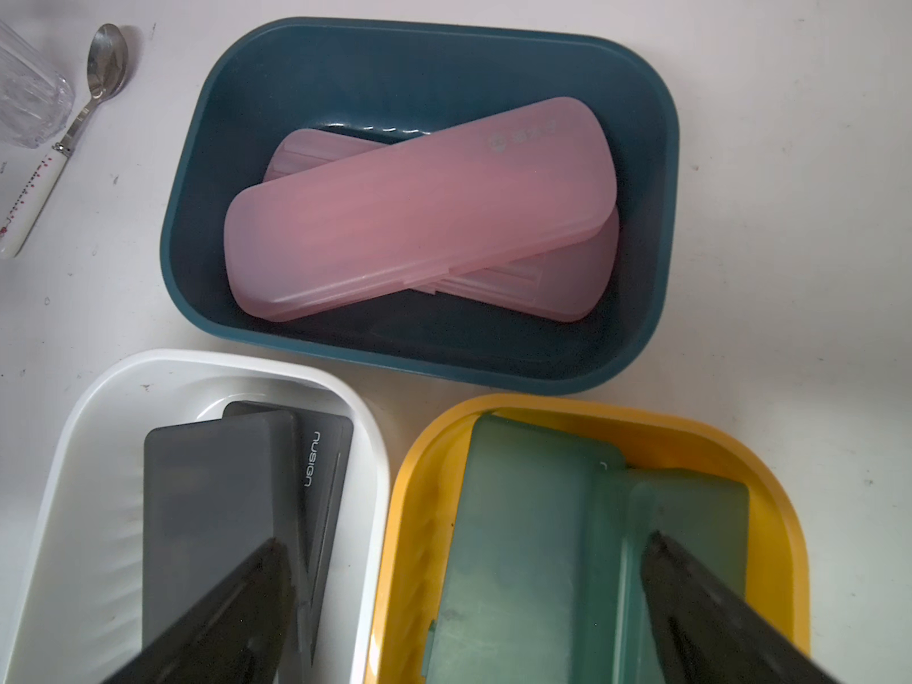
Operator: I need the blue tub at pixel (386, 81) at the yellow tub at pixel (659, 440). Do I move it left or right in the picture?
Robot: right
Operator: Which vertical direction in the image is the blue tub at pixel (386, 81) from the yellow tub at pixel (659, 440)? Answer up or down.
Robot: up
